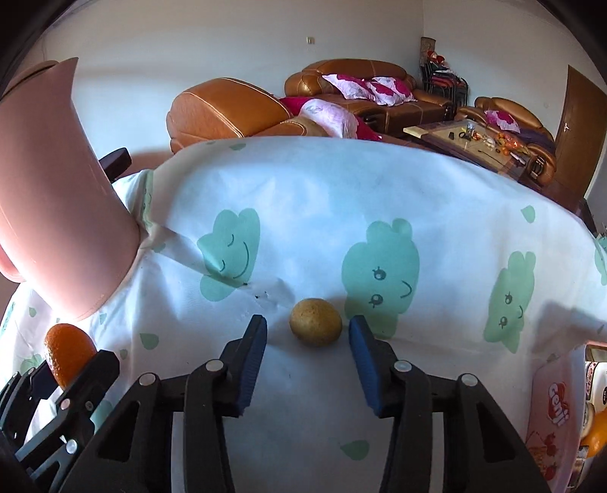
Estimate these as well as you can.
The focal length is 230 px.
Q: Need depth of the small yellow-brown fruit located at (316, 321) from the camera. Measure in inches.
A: About 4.4 inches from the camera.
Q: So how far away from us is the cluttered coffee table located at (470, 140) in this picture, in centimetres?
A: About 114.6 centimetres from the camera.
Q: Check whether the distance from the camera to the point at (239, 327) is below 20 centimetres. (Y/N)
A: Y
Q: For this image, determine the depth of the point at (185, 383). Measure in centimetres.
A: Estimated at 6.9 centimetres.
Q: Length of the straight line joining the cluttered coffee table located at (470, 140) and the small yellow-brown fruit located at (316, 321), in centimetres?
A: Best guess: 175.9 centimetres.
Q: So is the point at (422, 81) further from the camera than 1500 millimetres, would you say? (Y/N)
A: Y
